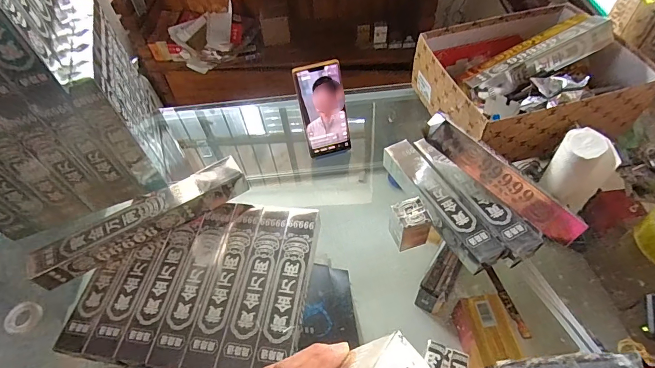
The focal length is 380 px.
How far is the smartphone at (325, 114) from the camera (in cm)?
61.5
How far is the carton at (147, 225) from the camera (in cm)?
52.8
